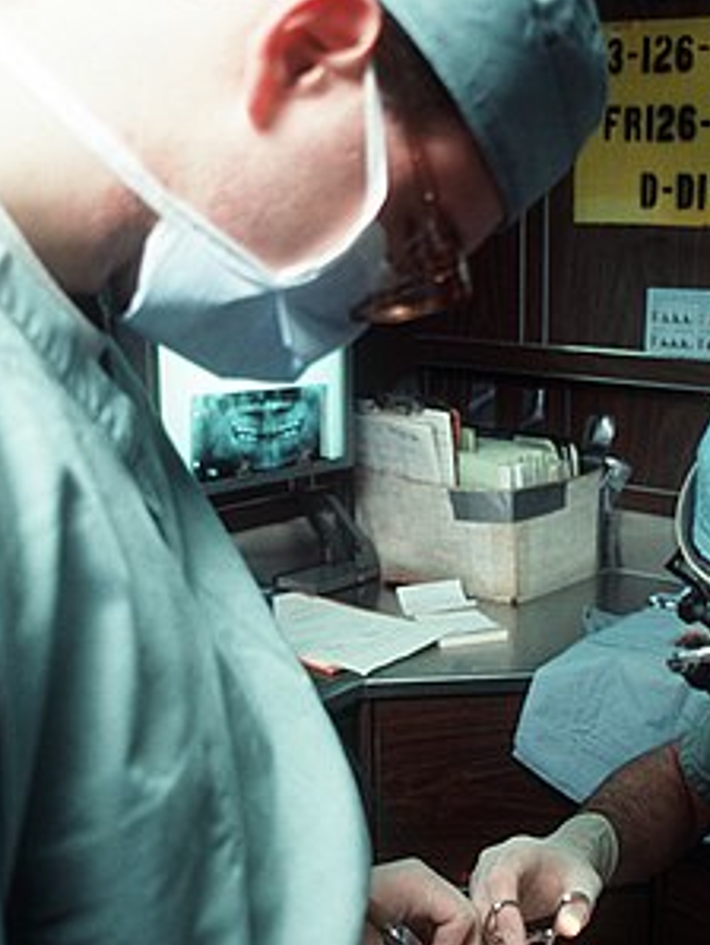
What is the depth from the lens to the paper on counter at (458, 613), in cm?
284.2
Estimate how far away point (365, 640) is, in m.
2.68
